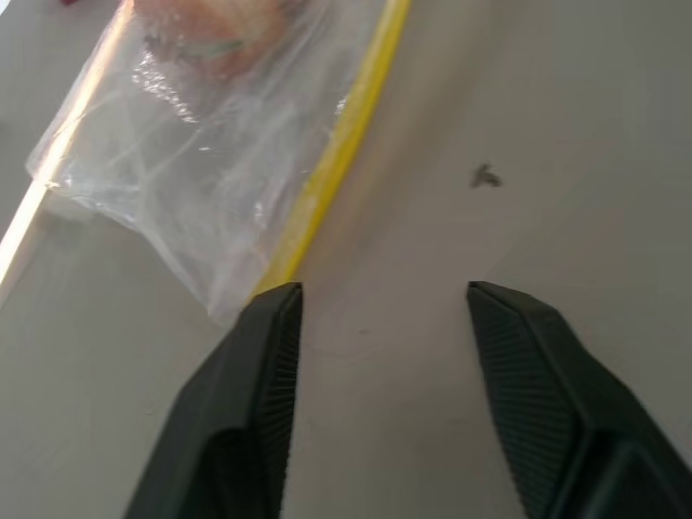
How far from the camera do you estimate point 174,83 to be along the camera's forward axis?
0.690 feet

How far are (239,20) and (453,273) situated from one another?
152mm

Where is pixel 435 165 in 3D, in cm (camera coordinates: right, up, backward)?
(2.5, 2.8, -12.2)

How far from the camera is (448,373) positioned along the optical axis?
0.313 feet

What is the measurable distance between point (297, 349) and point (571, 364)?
2.24 inches

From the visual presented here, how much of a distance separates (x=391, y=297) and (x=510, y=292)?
0.031 m

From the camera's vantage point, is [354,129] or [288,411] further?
[354,129]

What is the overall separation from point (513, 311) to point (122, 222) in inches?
6.72

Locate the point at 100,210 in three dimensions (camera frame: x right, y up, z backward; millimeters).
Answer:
(-120, 26, -207)

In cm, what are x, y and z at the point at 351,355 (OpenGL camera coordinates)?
(0.1, -2.3, -10.9)

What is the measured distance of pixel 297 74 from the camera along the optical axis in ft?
0.559

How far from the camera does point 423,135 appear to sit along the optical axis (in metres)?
0.127

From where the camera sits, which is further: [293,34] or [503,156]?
[293,34]

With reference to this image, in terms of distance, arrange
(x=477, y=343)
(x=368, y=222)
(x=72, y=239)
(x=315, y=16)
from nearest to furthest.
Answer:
(x=477, y=343) → (x=368, y=222) → (x=315, y=16) → (x=72, y=239)

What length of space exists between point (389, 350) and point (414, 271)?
0.022 metres

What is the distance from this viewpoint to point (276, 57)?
0.591 feet

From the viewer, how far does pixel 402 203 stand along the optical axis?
0.403 feet

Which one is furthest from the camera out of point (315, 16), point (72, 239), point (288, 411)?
point (72, 239)

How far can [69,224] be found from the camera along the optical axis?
0.727ft

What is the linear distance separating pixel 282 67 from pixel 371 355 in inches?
5.07

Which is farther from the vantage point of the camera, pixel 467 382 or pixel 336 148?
pixel 336 148

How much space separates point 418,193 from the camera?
122 millimetres

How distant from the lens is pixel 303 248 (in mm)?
131
